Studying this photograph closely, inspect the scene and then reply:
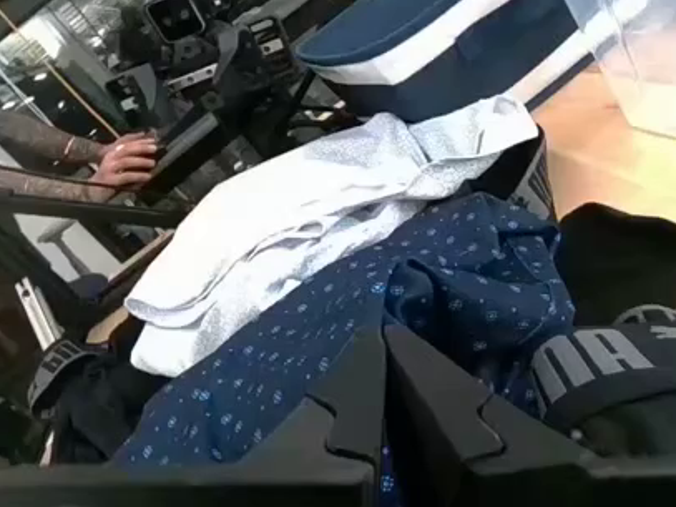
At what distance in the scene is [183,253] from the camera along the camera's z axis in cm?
48.8

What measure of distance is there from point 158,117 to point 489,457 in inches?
20.50

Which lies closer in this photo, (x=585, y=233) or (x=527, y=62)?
(x=585, y=233)

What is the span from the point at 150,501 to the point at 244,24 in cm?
54.0

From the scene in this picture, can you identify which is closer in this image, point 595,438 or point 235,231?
point 595,438

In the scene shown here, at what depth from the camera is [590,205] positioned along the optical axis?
1.001 feet

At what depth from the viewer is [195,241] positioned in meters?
0.49

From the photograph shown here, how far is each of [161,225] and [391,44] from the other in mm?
451

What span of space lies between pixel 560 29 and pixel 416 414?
1.564ft

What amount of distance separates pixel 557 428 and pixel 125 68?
20.84 inches

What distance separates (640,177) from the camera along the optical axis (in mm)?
334

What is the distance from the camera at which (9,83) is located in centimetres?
350.7

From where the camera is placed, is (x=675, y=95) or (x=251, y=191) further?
(x=251, y=191)

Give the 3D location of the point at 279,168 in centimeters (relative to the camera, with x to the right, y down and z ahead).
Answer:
(-5.4, -7.8, 49.8)

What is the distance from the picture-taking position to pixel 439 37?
0.42m

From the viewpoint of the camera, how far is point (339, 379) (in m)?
0.08

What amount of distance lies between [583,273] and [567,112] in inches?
8.36

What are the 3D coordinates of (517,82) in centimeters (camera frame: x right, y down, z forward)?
(15.7, -15.0, 46.9)

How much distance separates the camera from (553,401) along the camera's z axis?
16.1 centimetres

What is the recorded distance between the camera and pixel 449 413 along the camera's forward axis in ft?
0.23

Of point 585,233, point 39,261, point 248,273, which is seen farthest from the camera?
point 39,261

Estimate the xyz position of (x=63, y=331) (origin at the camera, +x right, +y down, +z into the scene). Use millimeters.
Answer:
(-372, 106, 727)

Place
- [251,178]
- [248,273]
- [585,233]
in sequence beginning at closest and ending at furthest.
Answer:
[585,233], [248,273], [251,178]
